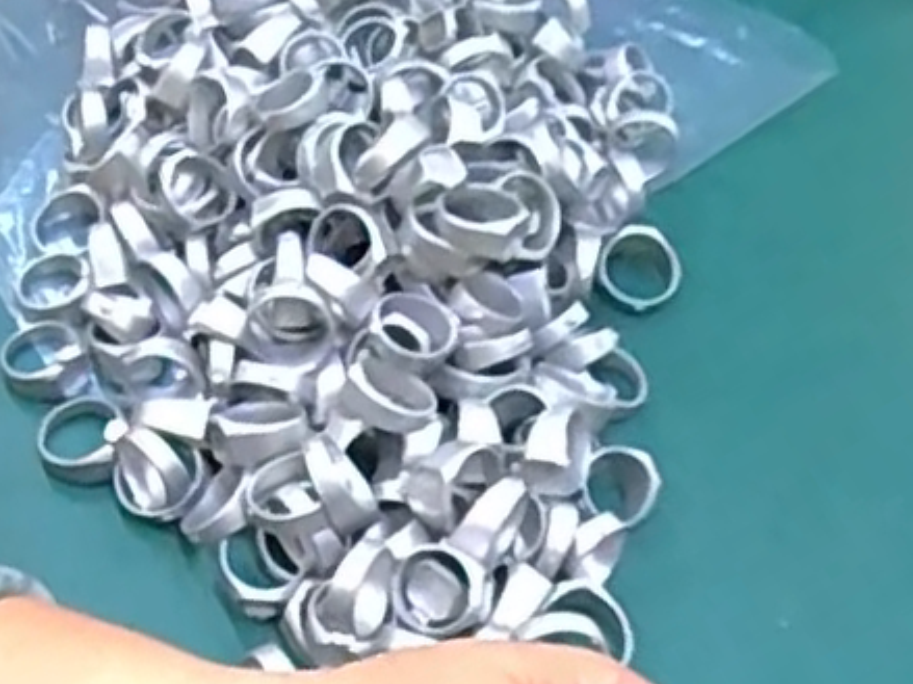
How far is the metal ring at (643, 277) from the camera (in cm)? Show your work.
Edge pixels: (640, 222), (640, 315)
True size ≈ 3.0 cm
Size in the image = 315 - 222 = 93 px
Focal length ≈ 1300 px
Depth = focal length * true size / size in the image = 1300 * 3.0 / 93 = 41.9 cm
